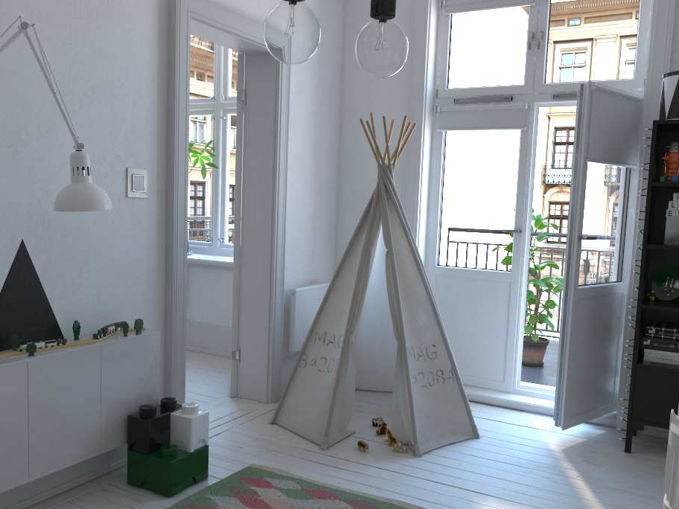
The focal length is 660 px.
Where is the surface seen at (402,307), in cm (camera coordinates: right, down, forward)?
(33, 28, 349)

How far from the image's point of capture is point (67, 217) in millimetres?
2639

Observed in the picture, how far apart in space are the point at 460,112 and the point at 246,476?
102 inches

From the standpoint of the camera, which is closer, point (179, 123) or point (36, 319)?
point (36, 319)

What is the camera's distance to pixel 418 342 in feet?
11.5

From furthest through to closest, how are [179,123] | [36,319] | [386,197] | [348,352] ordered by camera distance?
[386,197], [348,352], [179,123], [36,319]

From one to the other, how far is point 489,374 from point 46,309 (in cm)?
274

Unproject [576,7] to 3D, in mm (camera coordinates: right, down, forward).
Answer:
(1380, -1436, 3896)

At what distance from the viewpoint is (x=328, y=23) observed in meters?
4.31

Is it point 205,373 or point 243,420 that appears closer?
point 243,420

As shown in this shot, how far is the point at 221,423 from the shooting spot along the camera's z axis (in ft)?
11.6

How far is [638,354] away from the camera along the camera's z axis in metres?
3.42

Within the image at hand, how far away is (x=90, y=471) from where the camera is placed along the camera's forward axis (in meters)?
2.79

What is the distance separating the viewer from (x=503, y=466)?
123 inches

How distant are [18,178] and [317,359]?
179 cm

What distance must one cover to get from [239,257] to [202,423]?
1386 millimetres

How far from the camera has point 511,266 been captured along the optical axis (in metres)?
4.14

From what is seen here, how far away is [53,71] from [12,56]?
18 cm

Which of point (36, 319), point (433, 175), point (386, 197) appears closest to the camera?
point (36, 319)

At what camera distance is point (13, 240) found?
2.44m

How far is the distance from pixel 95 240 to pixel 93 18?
899 mm

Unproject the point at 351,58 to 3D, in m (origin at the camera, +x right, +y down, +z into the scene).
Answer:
(0.08, -1.31, 4.47)

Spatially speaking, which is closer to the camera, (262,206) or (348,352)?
(348,352)
